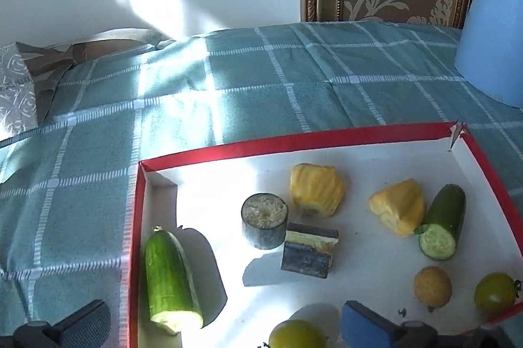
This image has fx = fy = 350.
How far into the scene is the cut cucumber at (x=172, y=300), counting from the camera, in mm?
214 mm.
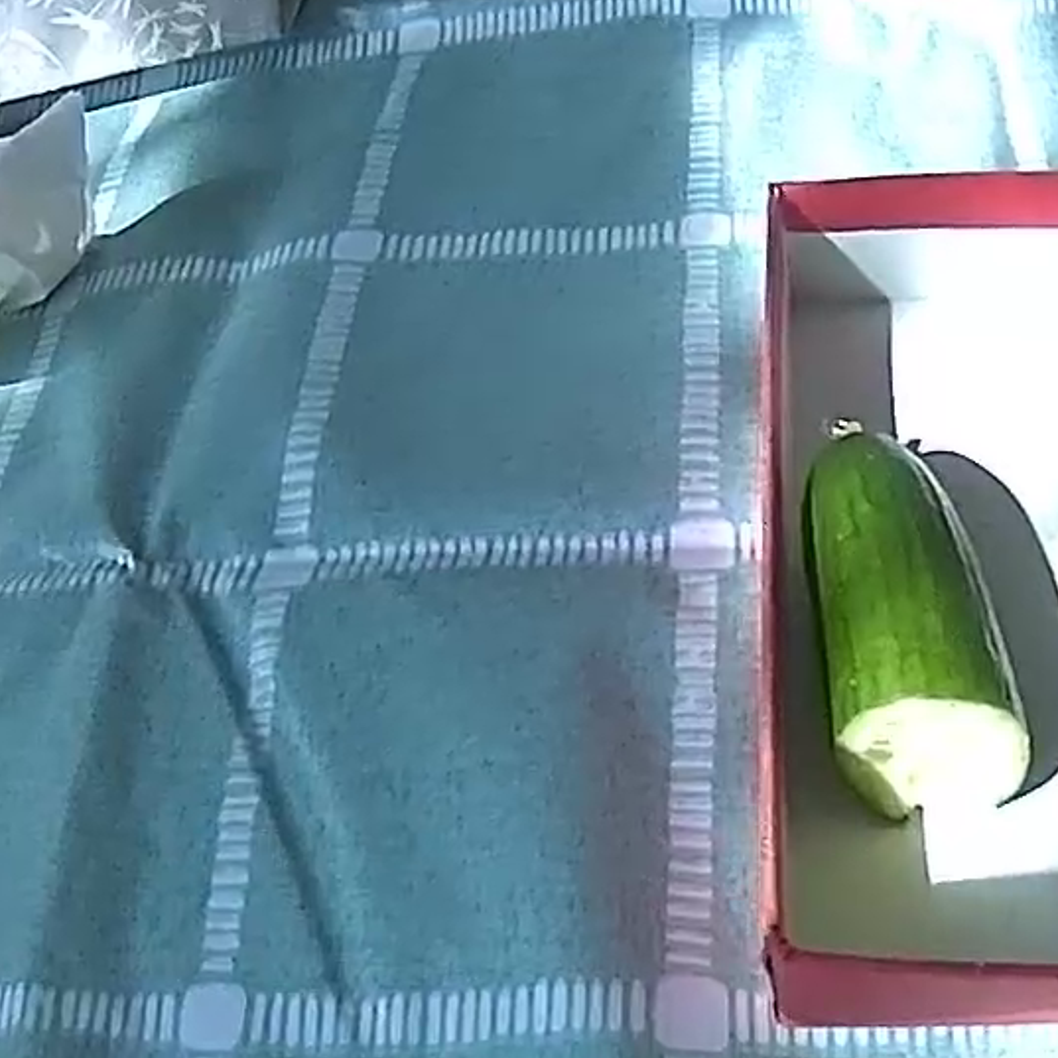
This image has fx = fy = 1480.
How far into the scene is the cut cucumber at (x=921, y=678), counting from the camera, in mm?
243 mm.
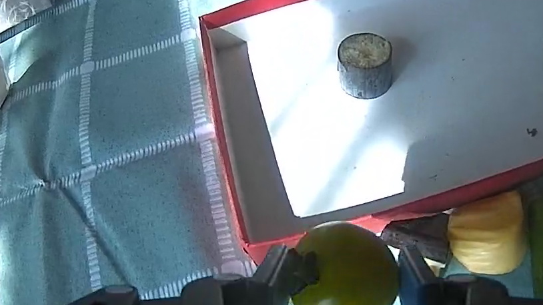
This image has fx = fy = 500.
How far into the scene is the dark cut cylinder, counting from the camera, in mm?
305 mm.
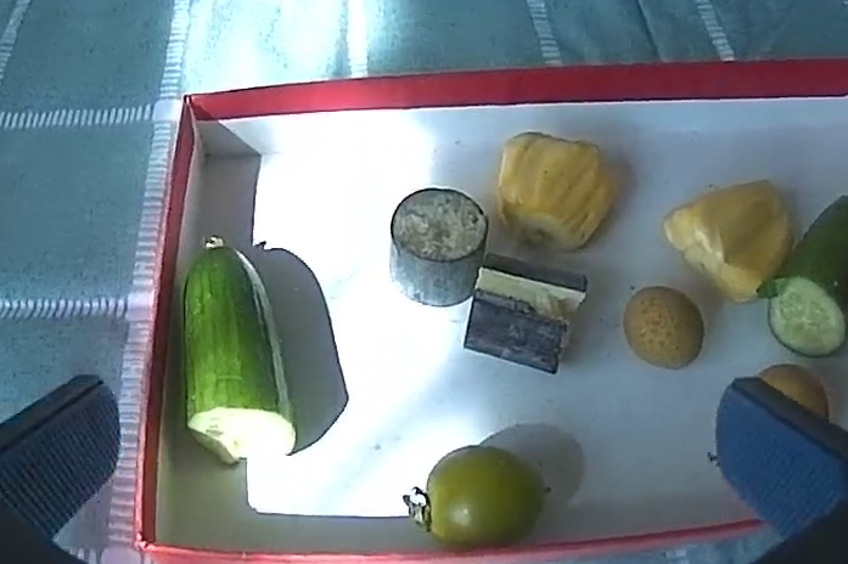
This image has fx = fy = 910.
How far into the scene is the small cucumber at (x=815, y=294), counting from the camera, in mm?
297 mm.
